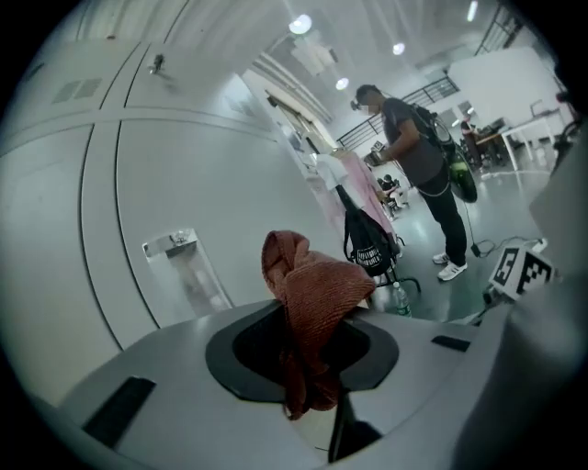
> what is distance of the rust-brown cloth at (312, 298) to the camera
The rust-brown cloth at (312, 298) has a depth from the camera of 3.2 inches.
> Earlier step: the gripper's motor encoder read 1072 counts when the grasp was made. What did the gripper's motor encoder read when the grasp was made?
1072 counts
> Which of point (283, 142) and the spot at (179, 251) is at the greater distance from the camera?
Of point (283, 142) and the spot at (179, 251), the more remote from the camera is point (283, 142).
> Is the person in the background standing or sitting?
Standing
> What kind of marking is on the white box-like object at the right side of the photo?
It has a black-and-white blocky square pattern, like a fiducial marker.
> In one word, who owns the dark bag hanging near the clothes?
Unknown
